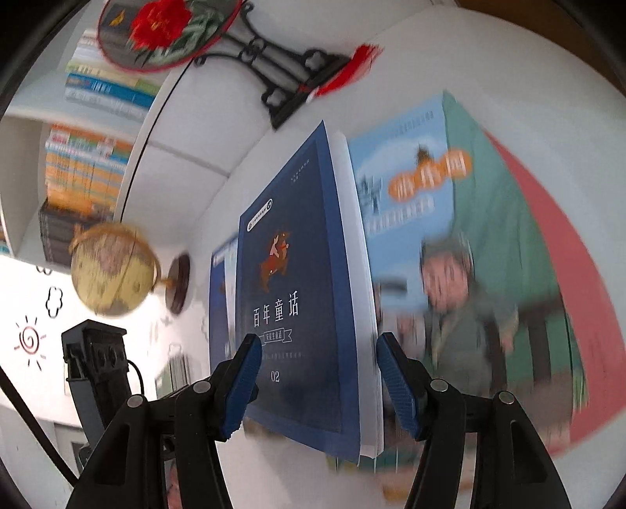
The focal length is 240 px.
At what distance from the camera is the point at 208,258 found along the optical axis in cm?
37.9

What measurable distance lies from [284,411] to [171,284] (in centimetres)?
41.6

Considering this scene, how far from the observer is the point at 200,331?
351 mm

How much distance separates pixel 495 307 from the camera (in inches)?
3.47

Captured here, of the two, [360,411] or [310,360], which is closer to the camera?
[360,411]

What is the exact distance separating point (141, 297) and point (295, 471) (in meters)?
0.40

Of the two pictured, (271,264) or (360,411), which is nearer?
(360,411)

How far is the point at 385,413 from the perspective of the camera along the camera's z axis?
0.382 ft

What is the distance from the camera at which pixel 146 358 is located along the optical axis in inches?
27.56

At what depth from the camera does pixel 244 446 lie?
221 mm

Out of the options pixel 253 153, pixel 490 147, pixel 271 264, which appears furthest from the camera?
pixel 253 153

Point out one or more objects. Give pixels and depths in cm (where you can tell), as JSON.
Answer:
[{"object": "book", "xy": [297, 305], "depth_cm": 17.2}, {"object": "globe", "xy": [114, 266], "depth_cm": 29.9}, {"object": "full bookshelf", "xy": [86, 165]}, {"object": "round embroidered fan", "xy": [156, 31]}]

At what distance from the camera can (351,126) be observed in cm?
21.0

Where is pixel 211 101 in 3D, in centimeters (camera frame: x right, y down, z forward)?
(-15.2, -25.7, 26.2)

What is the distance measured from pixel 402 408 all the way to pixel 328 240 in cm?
11.3

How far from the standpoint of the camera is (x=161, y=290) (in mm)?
612

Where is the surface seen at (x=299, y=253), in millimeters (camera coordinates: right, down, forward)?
(-11, -17, 181)

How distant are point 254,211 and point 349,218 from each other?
149 millimetres
